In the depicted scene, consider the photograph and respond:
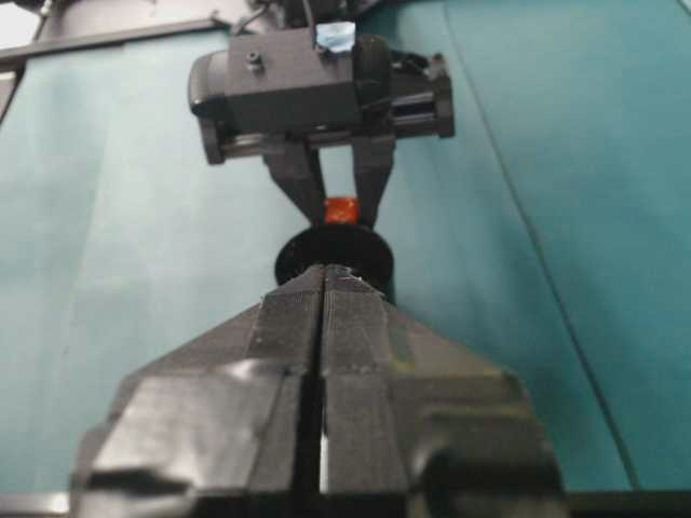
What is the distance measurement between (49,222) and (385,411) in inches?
21.99

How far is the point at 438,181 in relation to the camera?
0.541m

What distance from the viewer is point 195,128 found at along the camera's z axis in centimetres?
62.8

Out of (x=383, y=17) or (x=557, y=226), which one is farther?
(x=383, y=17)

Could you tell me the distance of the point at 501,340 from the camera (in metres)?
0.430

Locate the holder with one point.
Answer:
(329, 260)

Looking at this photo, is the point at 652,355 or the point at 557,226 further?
the point at 557,226

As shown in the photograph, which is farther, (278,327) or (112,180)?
(112,180)

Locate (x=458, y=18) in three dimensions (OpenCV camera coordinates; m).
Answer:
(0.107, -0.294, 0.726)

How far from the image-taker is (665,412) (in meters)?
0.384

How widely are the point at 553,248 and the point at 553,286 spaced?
3.7 centimetres

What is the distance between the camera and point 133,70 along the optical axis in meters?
0.717

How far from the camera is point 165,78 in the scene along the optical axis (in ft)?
2.294

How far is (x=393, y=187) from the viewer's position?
54.3cm

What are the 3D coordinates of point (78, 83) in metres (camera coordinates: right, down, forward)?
(-0.298, -0.220, 0.710)

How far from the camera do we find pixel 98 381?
43.8cm

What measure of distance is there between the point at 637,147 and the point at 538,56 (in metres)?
0.166

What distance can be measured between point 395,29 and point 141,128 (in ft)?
0.946
